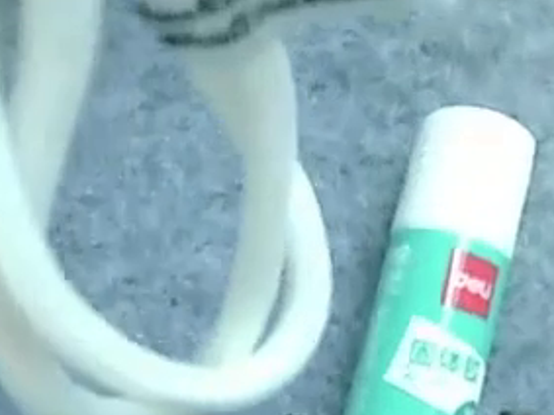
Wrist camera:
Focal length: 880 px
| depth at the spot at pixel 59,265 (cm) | 16.5 |
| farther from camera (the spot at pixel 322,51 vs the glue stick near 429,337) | spot at pixel 322,51 |
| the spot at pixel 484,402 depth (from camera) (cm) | 13.8 |
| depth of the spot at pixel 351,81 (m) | 0.167 |
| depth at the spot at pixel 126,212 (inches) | 6.6 |
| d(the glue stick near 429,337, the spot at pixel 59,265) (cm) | 7.2 |
